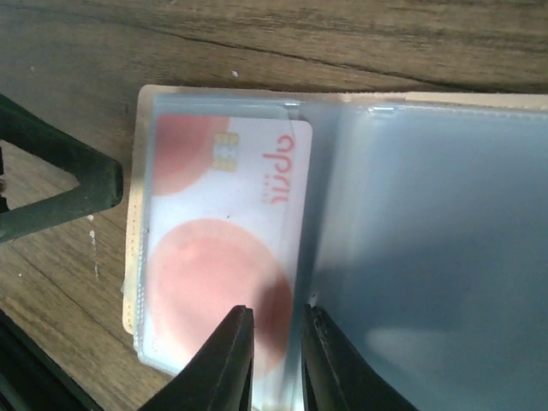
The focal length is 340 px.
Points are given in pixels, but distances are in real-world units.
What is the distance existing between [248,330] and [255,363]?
23 millimetres

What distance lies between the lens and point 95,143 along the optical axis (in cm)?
15.8

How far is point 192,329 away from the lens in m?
0.111

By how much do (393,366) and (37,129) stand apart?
5.23 inches

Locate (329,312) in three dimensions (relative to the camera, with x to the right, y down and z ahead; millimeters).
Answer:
(16, 31, 96)

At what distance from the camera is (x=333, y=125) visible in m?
0.092

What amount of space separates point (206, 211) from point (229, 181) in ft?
0.042

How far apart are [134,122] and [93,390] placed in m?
0.137

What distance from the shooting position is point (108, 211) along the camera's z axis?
156 mm

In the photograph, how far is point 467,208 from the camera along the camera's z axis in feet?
0.263

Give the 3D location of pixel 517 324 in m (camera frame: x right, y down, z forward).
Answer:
(0.058, 0.028, 0.078)

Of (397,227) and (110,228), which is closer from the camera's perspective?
(397,227)

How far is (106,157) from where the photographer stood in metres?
0.112

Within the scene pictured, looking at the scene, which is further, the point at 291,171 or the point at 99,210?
the point at 99,210

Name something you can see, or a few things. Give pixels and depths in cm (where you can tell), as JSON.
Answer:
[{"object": "top clear sleeve", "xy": [258, 110]}, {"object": "red-white card", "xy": [218, 257], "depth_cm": 10.5}, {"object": "blue-grey sleeve", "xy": [419, 223], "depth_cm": 8.5}]

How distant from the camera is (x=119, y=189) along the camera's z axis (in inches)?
4.54

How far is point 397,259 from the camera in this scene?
0.288 ft

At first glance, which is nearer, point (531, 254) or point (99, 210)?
point (531, 254)
